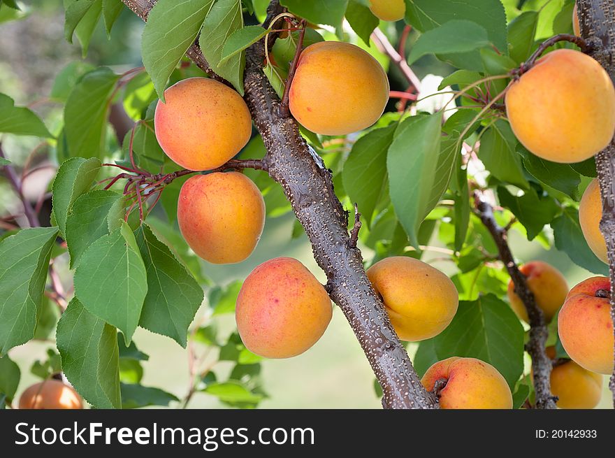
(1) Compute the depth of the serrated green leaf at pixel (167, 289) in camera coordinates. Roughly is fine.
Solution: 21 inches, roughly.
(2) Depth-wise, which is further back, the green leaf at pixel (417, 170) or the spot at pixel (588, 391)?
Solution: The spot at pixel (588, 391) lies farther out.
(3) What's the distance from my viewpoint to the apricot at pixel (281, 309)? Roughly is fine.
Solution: Roughly 20 inches.
